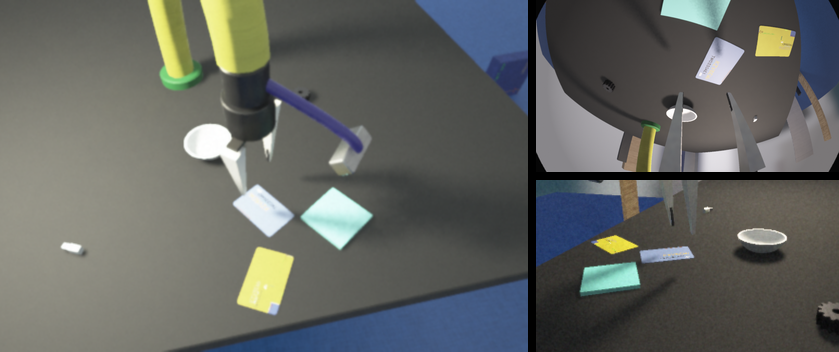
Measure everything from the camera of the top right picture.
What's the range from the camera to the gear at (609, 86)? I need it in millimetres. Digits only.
213
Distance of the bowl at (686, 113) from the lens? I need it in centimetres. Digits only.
29.3
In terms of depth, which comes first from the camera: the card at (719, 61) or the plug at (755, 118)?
card
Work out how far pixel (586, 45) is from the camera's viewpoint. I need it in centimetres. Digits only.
13.7
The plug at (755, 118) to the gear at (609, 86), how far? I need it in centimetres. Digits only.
46.6
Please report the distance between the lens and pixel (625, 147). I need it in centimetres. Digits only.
117.9
